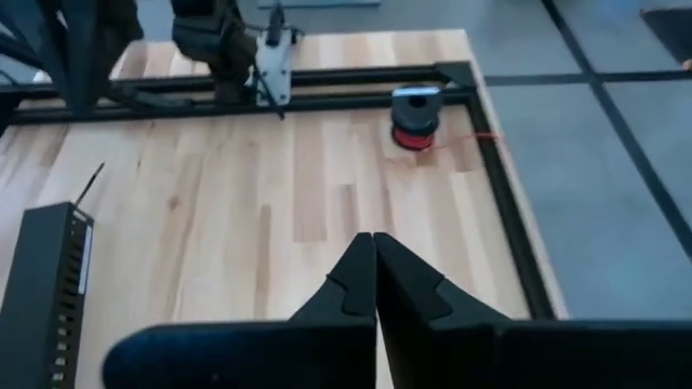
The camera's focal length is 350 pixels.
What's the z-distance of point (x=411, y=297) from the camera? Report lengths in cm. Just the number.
6.8

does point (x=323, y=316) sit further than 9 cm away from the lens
No.

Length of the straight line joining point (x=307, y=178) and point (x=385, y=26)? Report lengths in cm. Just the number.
179.7

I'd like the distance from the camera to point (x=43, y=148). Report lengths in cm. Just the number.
53.1

